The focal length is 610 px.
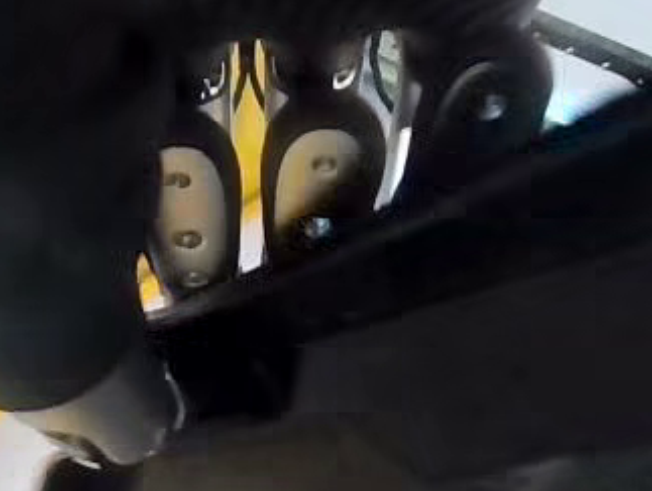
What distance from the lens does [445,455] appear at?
122 mm

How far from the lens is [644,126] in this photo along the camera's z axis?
108mm

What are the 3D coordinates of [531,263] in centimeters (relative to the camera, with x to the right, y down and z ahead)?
(3.7, 0.4, 11.6)

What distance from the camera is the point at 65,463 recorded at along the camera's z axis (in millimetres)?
140

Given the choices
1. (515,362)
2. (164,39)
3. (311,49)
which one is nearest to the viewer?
(164,39)

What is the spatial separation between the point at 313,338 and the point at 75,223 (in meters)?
0.070

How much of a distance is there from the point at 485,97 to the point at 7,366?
0.256 ft

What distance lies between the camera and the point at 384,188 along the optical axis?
100mm

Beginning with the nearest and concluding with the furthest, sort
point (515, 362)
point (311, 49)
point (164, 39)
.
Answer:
point (164, 39), point (311, 49), point (515, 362)

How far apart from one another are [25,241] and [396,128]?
59 mm

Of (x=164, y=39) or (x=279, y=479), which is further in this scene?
(x=279, y=479)

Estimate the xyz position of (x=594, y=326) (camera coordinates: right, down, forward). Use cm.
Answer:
(4.7, 1.5, 11.4)

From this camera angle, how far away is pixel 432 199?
11.2 centimetres

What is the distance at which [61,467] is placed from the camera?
0.140m

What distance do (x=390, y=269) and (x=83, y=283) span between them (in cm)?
6.2

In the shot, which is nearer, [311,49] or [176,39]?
[176,39]

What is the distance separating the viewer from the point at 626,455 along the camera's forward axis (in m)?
0.121

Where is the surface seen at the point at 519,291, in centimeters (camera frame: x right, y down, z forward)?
(3.5, 0.9, 11.8)

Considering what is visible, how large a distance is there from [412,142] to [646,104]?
3.7cm

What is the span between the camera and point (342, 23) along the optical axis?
73 millimetres

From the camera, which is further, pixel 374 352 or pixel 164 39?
pixel 374 352

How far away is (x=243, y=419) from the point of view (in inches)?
5.42

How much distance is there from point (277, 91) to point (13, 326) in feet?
0.154
